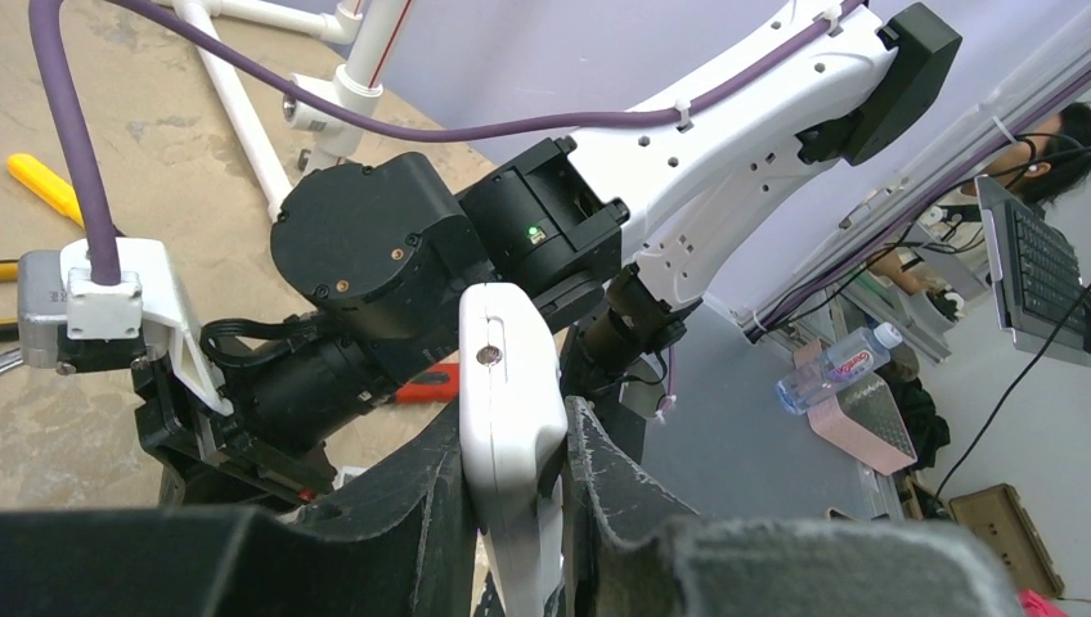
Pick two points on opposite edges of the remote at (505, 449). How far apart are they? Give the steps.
Physical size ≈ 1.8 cm
Edges: (461, 449), (559, 449)
Apparent size = 559 − 461 = 98 px
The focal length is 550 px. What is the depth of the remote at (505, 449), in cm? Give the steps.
Depth = focal length × physical size ÷ apparent size = 550 × 1.8 ÷ 98 = 10.1 cm
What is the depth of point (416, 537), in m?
0.074
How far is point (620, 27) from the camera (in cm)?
70.1
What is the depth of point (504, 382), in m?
0.107
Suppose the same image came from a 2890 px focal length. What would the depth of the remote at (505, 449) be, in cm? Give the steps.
Depth = focal length × physical size ÷ apparent size = 2890 × 1.8 ÷ 98 = 53.1 cm
